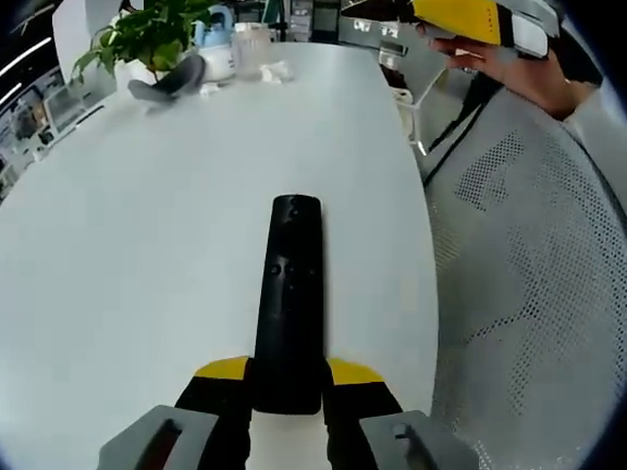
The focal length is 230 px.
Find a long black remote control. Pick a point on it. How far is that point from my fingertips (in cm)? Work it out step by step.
Where the fingertips would meet: pixel (285, 329), depth ≈ 12.4 cm
Long black remote control: pixel (286, 367), depth ≈ 9.9 cm
Forward = object depth − fingertip depth = 9.9 − 12.4 = -2.5 cm
Right of the fingertips ≈ 0.1 cm
Down from the fingertips ≈ 1.0 cm
Distance = √(forward² + right² + down²) = √((-2.5)² + 0.1² + 1.0²) = 2.7 cm
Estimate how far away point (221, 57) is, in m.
0.367
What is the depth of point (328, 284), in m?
0.151
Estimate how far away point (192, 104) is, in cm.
34.4
